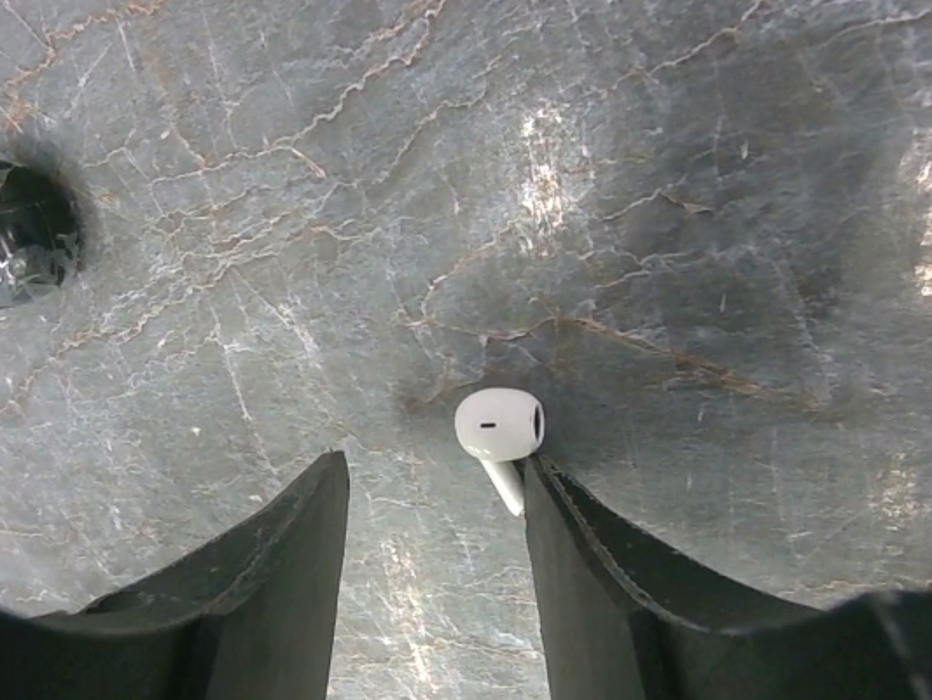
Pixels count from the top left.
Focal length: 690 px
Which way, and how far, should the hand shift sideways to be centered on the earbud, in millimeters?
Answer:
13 millimeters to the right
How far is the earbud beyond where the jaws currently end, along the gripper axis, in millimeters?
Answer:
5 millimeters
